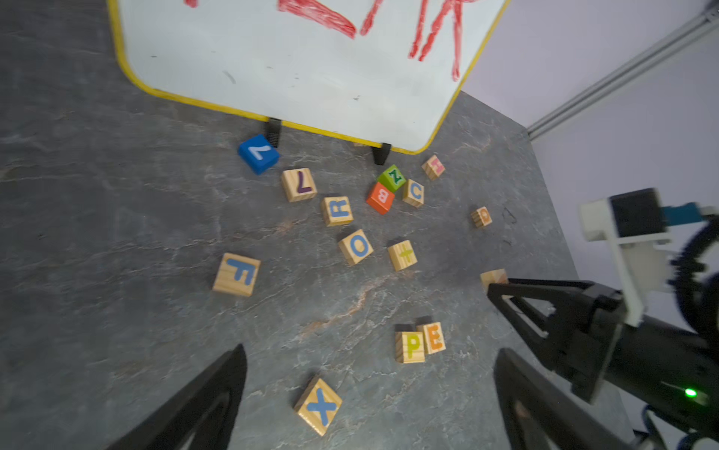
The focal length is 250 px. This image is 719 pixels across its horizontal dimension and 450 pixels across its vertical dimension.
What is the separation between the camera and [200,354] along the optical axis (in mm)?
204

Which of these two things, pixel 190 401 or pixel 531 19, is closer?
pixel 190 401

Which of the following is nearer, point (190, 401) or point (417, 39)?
point (190, 401)

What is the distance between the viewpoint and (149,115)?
0.789ft

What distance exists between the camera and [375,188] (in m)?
0.341

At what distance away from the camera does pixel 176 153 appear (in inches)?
9.52

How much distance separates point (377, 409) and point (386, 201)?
0.732 feet

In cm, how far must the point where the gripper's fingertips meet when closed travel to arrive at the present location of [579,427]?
6.3

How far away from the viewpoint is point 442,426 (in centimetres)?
29.4

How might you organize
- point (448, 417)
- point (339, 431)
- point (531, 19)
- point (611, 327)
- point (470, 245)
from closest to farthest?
point (611, 327)
point (339, 431)
point (448, 417)
point (470, 245)
point (531, 19)

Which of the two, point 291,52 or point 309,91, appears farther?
point 309,91

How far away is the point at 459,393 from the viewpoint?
1.054ft

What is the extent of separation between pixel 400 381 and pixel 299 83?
1.071ft

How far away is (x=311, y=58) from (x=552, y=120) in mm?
771

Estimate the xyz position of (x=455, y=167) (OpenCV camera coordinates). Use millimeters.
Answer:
(180, -99, 486)

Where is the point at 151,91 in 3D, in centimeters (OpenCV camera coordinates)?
(-19.4, -11.1, 23.1)

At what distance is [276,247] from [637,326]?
0.298m

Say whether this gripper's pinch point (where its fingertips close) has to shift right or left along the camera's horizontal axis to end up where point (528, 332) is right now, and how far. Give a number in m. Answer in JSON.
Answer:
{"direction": "right", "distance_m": 0.142}

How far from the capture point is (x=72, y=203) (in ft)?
0.634

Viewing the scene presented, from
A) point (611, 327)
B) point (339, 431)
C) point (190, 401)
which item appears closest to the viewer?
point (190, 401)

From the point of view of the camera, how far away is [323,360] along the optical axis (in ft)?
0.820

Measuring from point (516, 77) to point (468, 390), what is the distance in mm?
639

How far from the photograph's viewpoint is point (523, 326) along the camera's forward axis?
0.729ft

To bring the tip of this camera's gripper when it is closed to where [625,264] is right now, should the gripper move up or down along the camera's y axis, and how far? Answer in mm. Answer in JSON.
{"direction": "up", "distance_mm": 22}

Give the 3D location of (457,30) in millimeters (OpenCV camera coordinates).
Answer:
(109, -207, 291)

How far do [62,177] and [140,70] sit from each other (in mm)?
102

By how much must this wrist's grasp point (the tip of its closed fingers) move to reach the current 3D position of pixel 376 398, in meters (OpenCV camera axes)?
(0.014, 0.122, 0.170)
